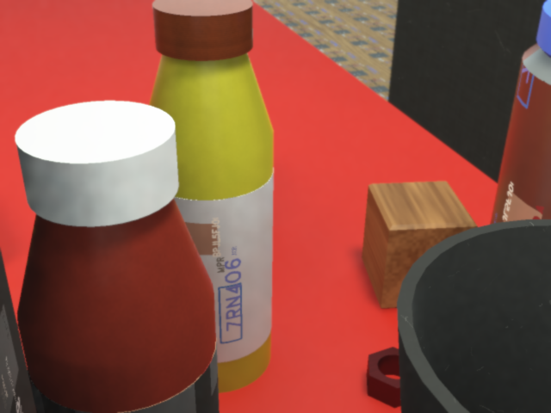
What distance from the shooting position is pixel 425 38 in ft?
3.17

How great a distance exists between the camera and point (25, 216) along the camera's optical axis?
36.6 cm

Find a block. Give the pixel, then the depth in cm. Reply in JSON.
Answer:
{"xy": [406, 230], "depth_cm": 28.0}

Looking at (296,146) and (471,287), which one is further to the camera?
(296,146)

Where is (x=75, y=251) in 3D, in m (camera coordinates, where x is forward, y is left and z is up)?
(0.130, 0.038, -0.009)

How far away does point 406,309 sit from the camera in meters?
0.14

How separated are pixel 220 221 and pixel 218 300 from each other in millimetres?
31

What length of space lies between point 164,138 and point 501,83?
761mm

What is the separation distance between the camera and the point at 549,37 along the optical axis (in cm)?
22.1

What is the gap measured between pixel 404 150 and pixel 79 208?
0.34m

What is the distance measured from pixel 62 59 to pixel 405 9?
1.893 feet

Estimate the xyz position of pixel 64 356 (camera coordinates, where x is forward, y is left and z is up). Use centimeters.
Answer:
(13.6, 4.2, -3.0)

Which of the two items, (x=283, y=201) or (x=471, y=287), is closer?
(x=471, y=287)

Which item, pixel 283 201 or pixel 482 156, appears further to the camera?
pixel 482 156

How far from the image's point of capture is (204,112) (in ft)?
0.67

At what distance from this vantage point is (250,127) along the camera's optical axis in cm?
21.3

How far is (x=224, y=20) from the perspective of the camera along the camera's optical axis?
0.20 meters

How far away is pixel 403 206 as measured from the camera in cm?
29.4
